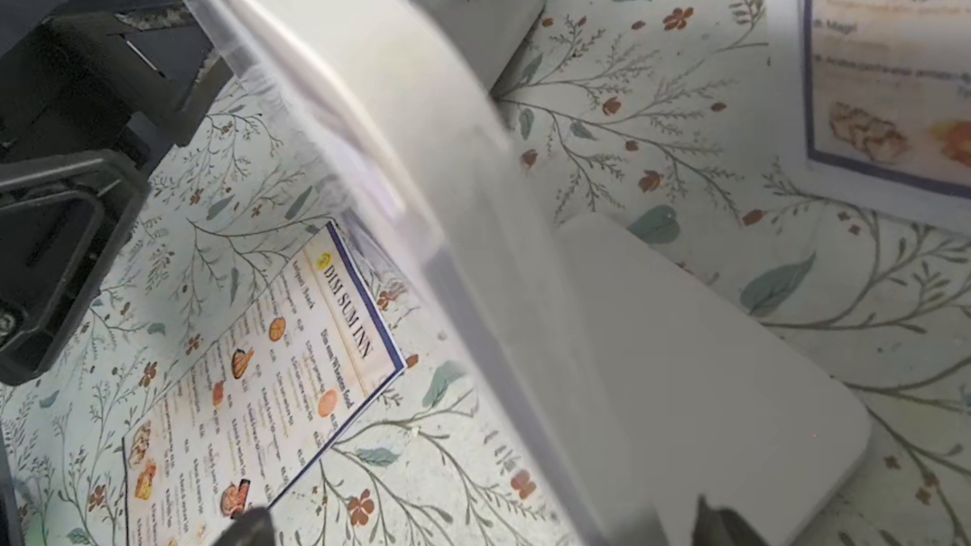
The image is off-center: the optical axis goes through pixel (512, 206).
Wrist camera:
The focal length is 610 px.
- From the gripper's fingertips, what is the position of the DIM SUM INN menu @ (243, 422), in meters? Axes: x right, y down, z forward.
= -0.149, 0.073, 0.261
